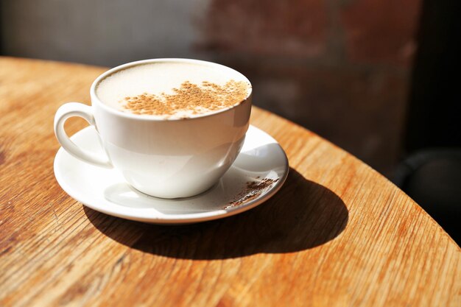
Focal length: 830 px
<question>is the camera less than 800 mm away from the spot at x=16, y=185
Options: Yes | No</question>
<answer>Yes</answer>
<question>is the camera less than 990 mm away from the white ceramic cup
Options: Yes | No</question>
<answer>Yes</answer>
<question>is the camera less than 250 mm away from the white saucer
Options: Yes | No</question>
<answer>No</answer>
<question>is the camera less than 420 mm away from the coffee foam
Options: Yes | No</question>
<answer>No</answer>
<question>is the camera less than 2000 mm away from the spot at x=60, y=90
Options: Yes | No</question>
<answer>Yes</answer>
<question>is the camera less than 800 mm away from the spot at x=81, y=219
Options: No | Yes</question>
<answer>Yes</answer>
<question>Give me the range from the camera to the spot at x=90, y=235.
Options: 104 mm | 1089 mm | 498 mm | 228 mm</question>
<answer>498 mm</answer>
